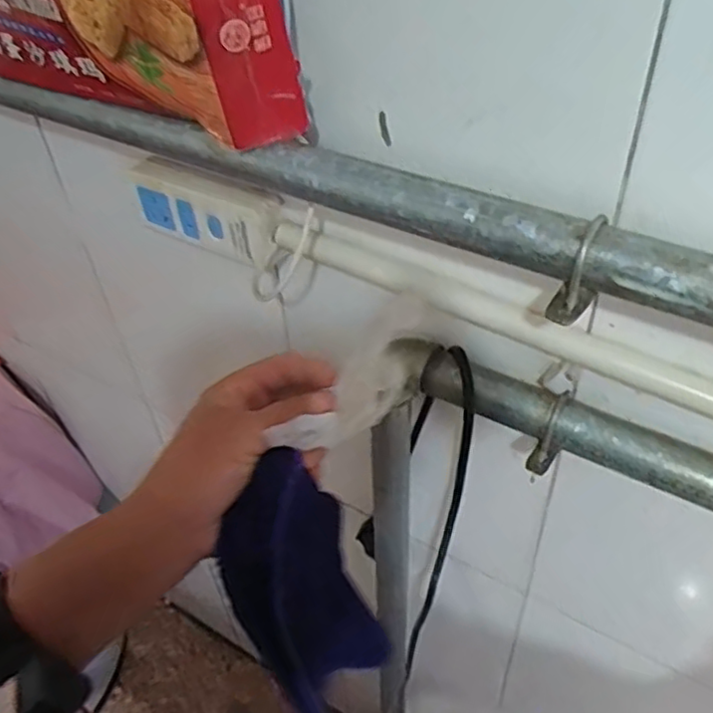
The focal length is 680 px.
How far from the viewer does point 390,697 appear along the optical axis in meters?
0.710

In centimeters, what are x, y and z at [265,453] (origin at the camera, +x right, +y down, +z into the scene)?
(-4.6, 4.9, 35.2)

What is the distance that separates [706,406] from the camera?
0.398 m

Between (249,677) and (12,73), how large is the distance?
116.6cm

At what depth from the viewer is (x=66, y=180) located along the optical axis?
0.781m

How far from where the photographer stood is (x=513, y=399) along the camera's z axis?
1.447ft

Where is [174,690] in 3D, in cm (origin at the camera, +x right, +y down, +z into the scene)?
(-33.6, 62.0, 132.5)

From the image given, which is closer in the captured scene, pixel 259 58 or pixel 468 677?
pixel 259 58

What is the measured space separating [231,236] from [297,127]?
0.138 m

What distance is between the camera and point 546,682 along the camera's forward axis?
0.768 m

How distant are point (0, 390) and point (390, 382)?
83.5 cm

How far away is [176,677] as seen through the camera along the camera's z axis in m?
1.338

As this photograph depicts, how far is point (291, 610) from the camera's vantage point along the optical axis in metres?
0.391

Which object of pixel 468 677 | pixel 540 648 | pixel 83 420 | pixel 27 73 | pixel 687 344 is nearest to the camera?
pixel 687 344

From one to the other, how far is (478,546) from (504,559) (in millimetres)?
28

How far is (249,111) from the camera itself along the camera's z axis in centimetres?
38.4

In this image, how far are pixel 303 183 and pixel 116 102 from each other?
0.479 feet

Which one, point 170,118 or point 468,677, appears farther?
point 468,677

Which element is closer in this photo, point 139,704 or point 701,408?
point 701,408

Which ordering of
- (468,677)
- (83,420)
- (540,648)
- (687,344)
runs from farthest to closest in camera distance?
1. (83,420)
2. (468,677)
3. (540,648)
4. (687,344)

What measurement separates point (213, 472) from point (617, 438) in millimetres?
241

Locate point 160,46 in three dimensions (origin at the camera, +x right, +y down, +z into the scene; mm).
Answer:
(-106, -168, 362)

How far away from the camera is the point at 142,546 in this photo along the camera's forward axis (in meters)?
0.345
